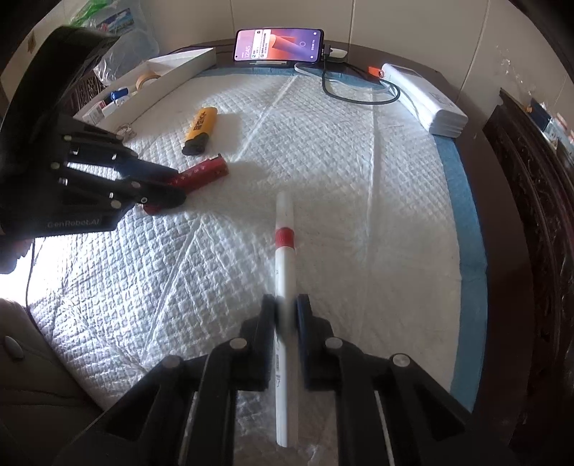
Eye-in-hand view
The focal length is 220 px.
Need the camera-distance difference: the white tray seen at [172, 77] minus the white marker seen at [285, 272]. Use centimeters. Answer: About 13.2 cm
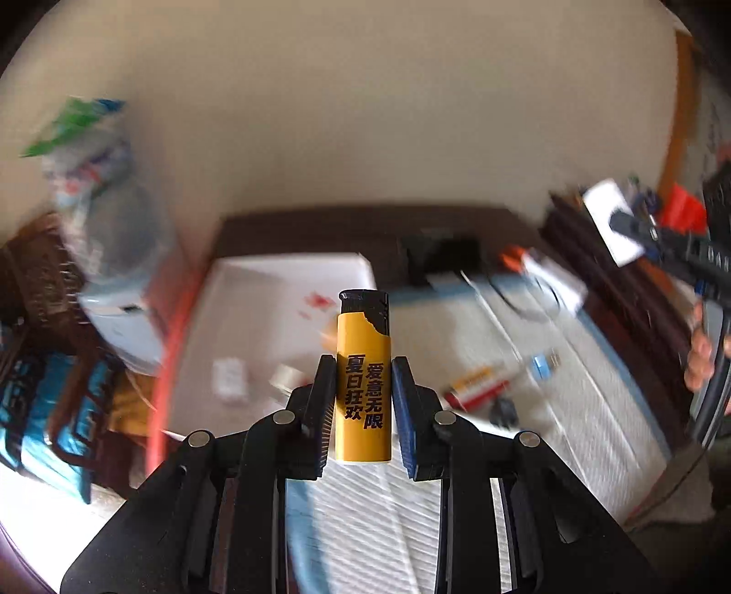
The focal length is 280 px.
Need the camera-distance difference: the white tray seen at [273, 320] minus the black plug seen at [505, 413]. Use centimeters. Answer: About 13.0 cm
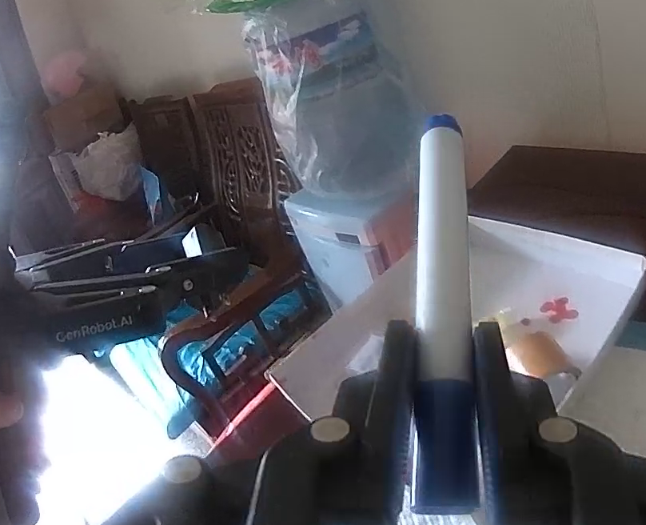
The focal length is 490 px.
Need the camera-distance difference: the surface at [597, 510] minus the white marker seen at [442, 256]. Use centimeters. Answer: About -7.5 cm
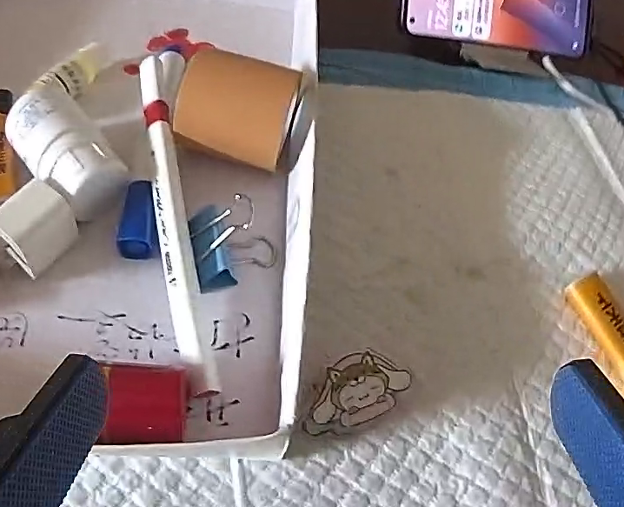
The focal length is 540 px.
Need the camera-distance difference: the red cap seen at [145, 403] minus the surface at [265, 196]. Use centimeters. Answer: About -8.6 cm
